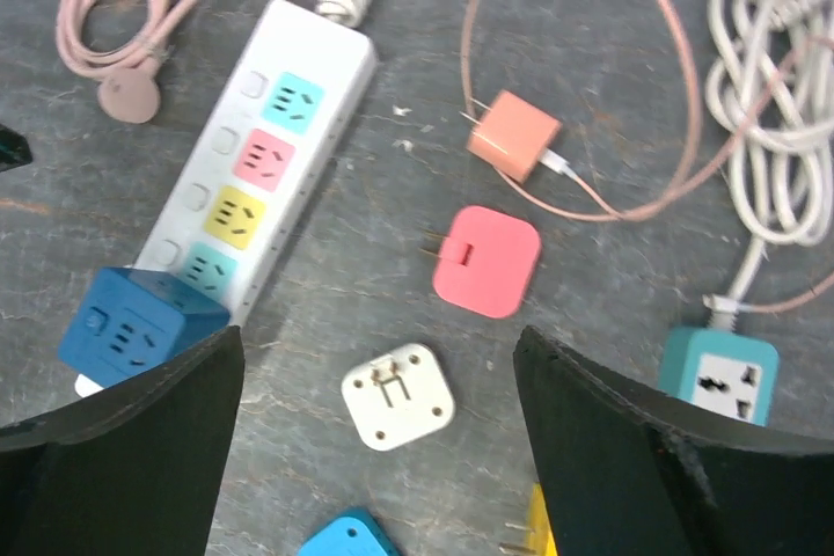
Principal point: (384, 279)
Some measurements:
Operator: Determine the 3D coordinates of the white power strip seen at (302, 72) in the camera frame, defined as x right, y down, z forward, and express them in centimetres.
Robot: (-5.3, -13.5, 32.5)
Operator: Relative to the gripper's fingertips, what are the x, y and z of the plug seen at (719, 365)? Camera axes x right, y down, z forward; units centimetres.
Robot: (19.5, 3.3, 13.6)
